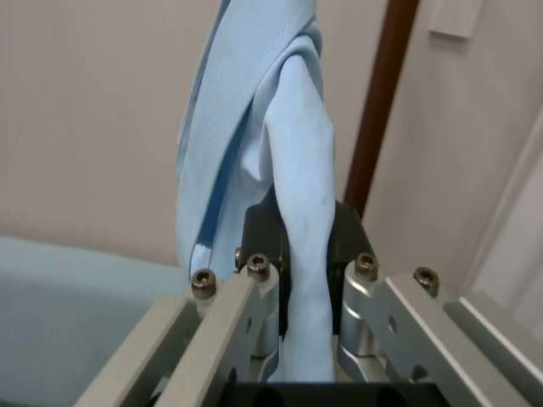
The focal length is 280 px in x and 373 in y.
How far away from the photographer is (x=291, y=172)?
0.378ft

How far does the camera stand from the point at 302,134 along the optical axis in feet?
0.388

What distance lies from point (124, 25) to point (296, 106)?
60.2 centimetres

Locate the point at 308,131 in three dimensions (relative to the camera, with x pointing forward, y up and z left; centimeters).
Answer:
(11.9, 2.3, -1.7)

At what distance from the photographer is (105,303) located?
736 millimetres

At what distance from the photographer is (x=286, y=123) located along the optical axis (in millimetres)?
119

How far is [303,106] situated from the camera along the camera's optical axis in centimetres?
12.1

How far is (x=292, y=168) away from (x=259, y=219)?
0.069 ft

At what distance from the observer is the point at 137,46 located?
1.921 ft

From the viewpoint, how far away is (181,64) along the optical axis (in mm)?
596

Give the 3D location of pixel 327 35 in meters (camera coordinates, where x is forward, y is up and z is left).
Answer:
(0.560, 0.258, -0.117)

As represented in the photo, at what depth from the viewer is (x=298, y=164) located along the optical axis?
116mm

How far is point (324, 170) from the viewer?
0.379 ft

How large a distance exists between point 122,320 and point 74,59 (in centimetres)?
49.6

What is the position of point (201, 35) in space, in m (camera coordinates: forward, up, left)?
(0.572, 0.264, 0.141)

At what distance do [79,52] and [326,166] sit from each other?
69.0 cm
